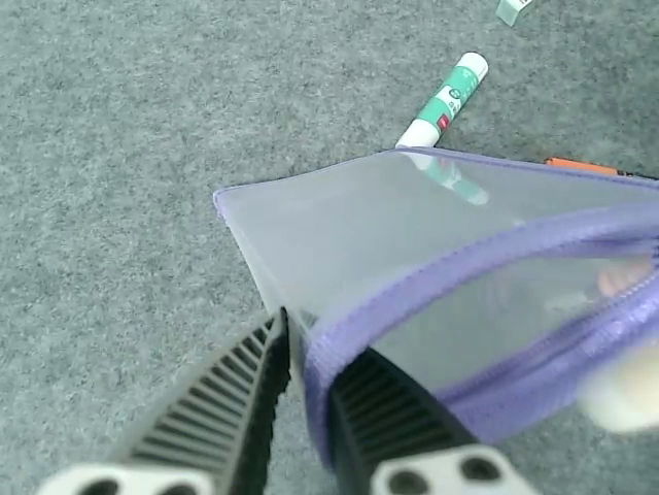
In the real world, how wide is the green-and-white tube?
Answer: 18 mm
